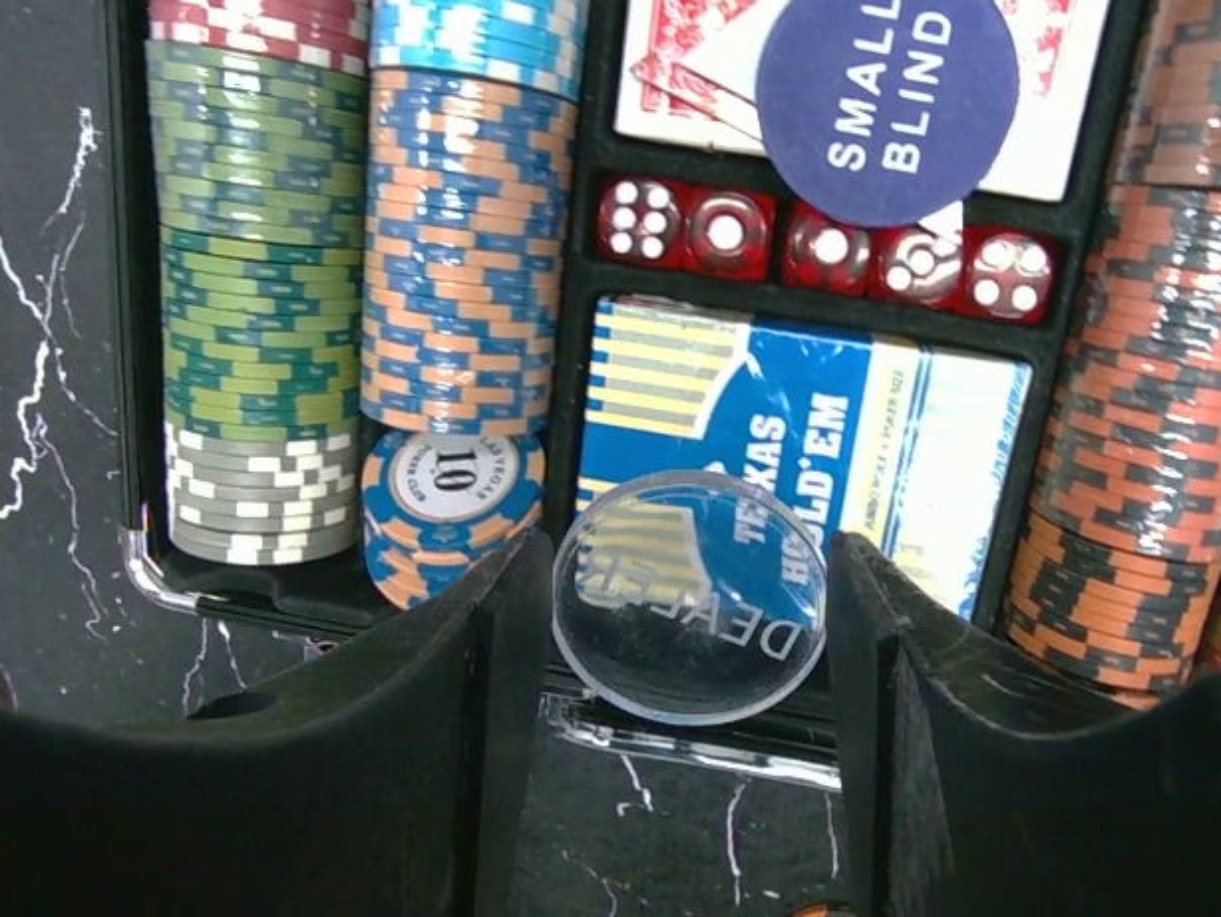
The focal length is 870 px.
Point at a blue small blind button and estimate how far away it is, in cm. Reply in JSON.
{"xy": [885, 88], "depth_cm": 15.5}
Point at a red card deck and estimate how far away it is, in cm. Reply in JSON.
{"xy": [677, 42], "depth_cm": 16.6}
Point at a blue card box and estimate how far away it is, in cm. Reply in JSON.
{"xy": [885, 430], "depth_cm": 18.0}
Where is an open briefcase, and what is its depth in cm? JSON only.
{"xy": [126, 299], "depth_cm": 18.2}
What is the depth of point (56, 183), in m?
0.213
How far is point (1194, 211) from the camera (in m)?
0.149
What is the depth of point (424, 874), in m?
0.078
